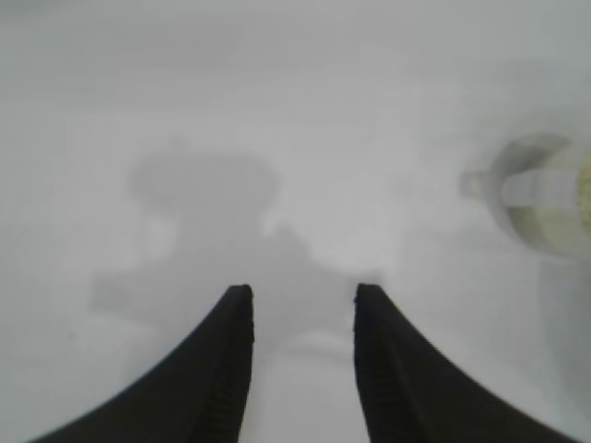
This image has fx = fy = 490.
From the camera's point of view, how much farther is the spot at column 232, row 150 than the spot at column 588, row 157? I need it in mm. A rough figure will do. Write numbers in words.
forty-eight millimetres
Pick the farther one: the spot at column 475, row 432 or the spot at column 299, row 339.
the spot at column 299, row 339
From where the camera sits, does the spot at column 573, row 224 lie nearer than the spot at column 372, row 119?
yes
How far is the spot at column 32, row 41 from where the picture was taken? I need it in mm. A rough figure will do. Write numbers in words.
three hundred two millimetres
